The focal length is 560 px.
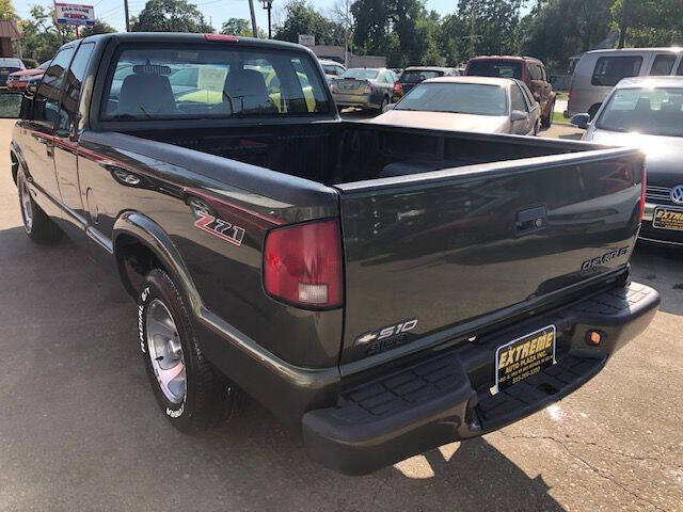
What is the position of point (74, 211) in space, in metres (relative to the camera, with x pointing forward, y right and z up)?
(3.74, -1.79, 0.30)

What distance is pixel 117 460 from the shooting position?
2568mm

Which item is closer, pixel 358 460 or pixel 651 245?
pixel 358 460

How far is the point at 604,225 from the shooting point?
2533 mm

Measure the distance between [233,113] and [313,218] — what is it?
2.41m

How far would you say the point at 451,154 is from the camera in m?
3.53

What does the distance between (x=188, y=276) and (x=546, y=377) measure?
159 cm

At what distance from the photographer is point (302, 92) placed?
13.9 feet

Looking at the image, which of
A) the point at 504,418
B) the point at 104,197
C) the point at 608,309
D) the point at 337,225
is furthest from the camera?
the point at 104,197

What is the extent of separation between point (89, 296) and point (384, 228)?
334cm

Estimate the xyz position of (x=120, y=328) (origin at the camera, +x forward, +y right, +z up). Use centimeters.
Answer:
(385, -152, -49)

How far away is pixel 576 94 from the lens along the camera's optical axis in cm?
1308

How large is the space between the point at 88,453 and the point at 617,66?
13166mm

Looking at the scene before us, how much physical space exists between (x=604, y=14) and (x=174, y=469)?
71.9m

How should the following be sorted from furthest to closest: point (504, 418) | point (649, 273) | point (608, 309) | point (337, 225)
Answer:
point (649, 273) > point (608, 309) > point (504, 418) > point (337, 225)

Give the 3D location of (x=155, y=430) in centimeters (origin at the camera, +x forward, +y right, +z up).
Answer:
(279, -93, -87)

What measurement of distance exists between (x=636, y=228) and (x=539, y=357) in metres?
0.93

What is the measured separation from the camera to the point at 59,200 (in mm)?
4055

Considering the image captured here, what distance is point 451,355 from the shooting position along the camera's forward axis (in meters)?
2.12

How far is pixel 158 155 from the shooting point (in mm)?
2467

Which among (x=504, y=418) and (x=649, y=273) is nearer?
(x=504, y=418)

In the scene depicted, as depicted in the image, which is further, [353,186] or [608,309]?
[608,309]

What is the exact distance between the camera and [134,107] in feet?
11.3
